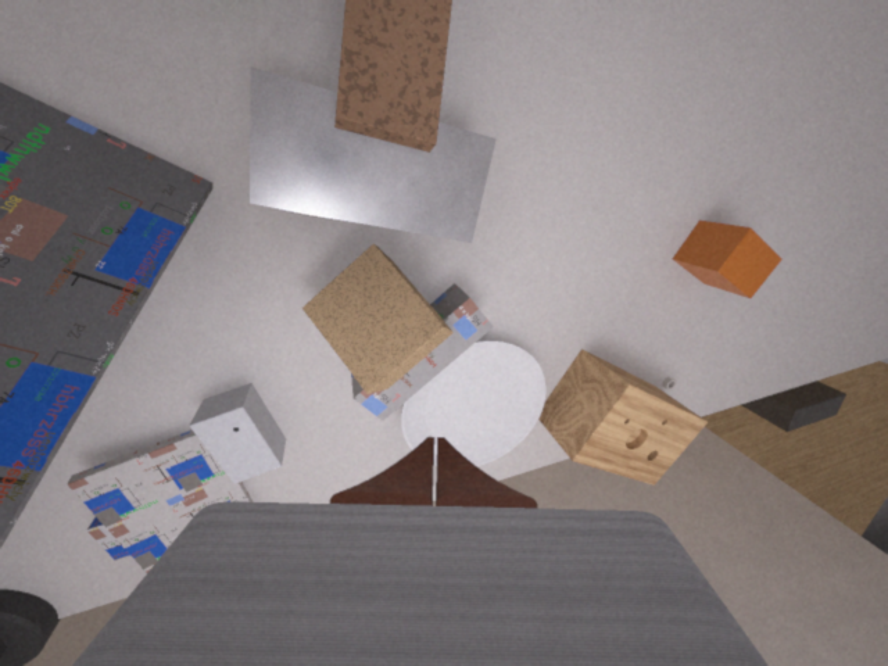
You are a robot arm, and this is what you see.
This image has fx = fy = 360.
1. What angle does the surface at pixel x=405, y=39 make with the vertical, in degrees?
about 73°
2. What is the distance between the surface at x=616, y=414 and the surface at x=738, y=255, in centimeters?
about 17.0 cm
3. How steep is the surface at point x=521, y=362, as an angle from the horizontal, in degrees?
about 23°
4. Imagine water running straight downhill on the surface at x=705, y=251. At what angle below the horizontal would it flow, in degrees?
about 90°
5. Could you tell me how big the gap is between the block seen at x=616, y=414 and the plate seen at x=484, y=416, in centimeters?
about 0.6 cm
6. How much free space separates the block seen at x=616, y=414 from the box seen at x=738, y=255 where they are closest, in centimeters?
about 11.8 cm
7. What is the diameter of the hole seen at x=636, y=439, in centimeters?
about 2.4 cm
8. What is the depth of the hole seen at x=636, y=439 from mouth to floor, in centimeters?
about 0.8 cm
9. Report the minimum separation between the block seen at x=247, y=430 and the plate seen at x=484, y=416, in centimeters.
about 10.1 cm
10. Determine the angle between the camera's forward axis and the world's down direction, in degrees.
about 29°
